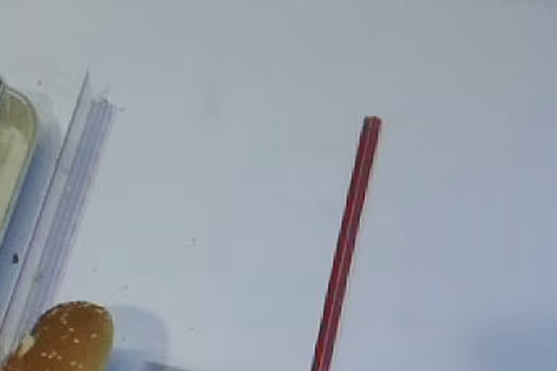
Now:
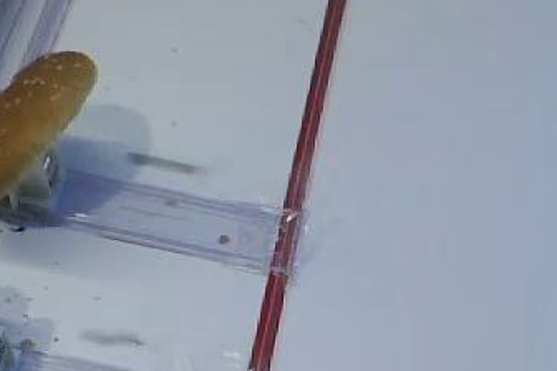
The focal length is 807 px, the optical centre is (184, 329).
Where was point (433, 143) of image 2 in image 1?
[454, 349]
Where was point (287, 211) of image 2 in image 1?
out of view
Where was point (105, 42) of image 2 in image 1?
[124, 230]
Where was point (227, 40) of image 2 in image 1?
[248, 229]
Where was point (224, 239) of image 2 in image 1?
out of view
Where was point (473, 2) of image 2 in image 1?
[502, 179]
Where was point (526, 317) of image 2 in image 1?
out of view
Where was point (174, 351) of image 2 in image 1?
out of view
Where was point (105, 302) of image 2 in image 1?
out of view
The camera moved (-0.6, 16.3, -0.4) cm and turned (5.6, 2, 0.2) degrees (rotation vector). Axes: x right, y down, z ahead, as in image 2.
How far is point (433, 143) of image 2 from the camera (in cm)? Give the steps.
In image 1: (454, 349)
Lens distortion: small
Corrected for the turn = (454, 349) rotated by (-5.6, -2, -0.2) degrees = (425, 427)
Parallax in y = 427 - 143 = 284 px
Pixels from centre = 427 - 329 = 98 px
Depth = (focal length * move down - pixels from centre * move ahead) / parallax = (807 * 16.3 - 98 * (-0.4)) / 284 = (13154.1 - (-39.2)) / 284 = 13193.3 / 284 = 46.5 cm
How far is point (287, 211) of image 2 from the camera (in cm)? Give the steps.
In image 1: out of view, so can't triangulate
Depth by eye ~ 44.3 cm
